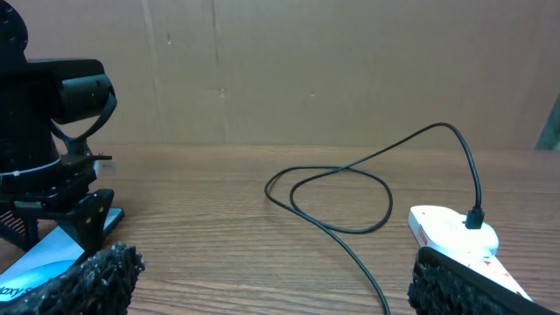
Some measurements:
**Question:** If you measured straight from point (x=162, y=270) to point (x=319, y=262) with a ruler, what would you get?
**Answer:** 7.2in

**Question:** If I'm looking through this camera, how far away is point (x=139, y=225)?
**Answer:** 15.7in

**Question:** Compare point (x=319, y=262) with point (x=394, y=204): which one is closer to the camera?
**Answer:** point (x=319, y=262)

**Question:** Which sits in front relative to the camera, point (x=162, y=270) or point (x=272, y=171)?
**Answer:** point (x=162, y=270)

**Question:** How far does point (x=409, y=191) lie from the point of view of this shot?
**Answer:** 18.0in

